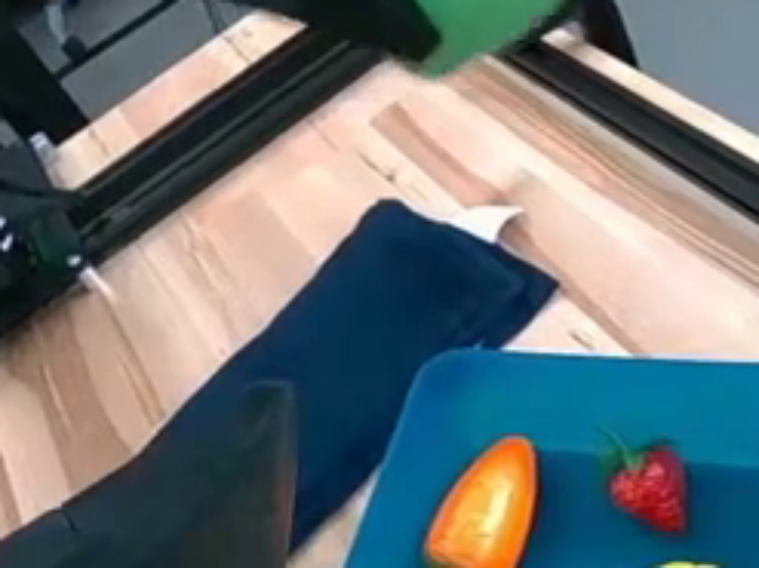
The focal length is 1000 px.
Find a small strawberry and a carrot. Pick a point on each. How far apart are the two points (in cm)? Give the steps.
Small strawberry: at (646, 468), depth ≈ 40.7 cm
Carrot: at (474, 541), depth ≈ 40.9 cm
Difference in the image plane ≈ 7.6 cm
Depth difference = 40.9 - 40.7 = 0.2 cm
Distance = √(difference in the image plane² + depth difference²) = √(7.6² + 0.2²) = 7.6 cm
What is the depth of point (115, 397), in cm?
60.3
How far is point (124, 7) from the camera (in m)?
3.003
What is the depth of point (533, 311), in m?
0.523
